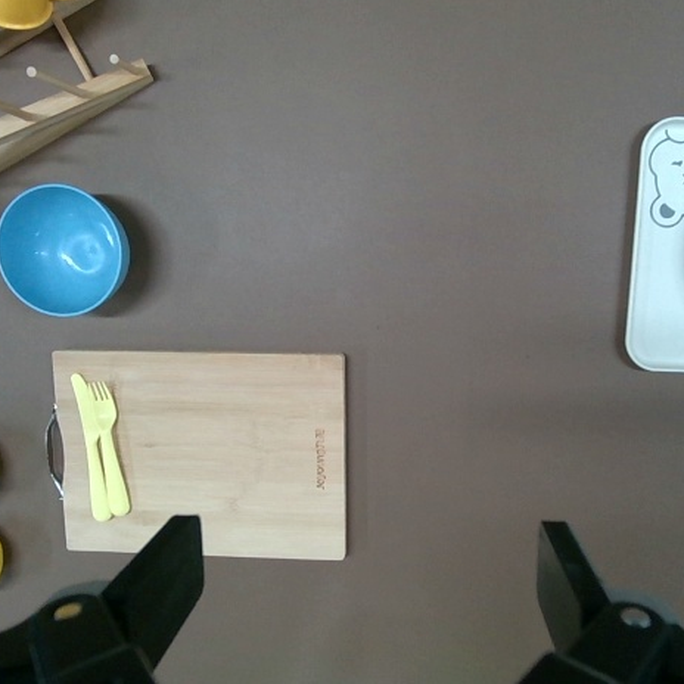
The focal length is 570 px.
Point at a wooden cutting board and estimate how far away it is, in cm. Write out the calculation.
Pixel: (230, 440)
Edge pixels: (64, 453), (344, 457)
Apparent size = sqrt((344 - 64)^2 + (457 - 453)^2) = 280 px
Actual size: about 32.5 cm
Depth = focal length * actual size / apparent size = 570 * 32.5 / 280 = 66.2 cm
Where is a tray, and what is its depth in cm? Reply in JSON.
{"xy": [683, 329], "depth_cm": 61.7}
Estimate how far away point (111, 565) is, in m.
0.677
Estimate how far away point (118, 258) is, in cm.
59.2
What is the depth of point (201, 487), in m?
0.651
